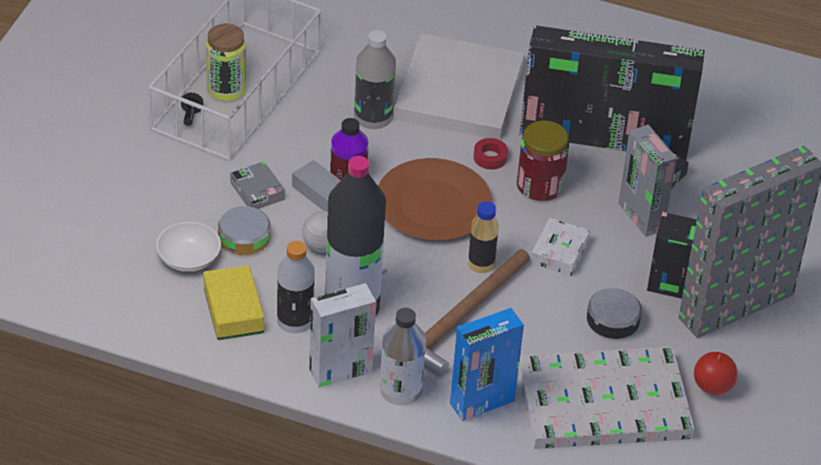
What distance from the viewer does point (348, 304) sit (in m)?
3.582

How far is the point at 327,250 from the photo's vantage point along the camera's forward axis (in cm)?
369.4

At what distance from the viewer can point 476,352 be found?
354.2 cm

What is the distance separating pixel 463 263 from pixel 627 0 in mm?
2102

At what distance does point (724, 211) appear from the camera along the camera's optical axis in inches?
141.28

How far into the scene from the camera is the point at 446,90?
4124mm

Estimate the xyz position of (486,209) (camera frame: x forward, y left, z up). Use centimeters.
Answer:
(378.7, -12.0, 3.6)

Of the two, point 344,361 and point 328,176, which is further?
point 328,176

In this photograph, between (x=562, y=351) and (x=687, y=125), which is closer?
(x=562, y=351)

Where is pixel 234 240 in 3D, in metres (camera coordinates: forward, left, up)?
(3.843, 0.280, -0.013)

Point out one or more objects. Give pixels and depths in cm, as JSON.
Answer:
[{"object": "box", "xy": [459, 86], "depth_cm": 413.3}]

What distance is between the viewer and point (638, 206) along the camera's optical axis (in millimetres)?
3929

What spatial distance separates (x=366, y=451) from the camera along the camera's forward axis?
4.811 m

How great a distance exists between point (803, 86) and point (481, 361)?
3.230ft

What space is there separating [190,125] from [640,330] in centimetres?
84.7

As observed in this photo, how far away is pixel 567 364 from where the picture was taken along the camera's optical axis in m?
3.704

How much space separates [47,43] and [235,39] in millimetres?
375
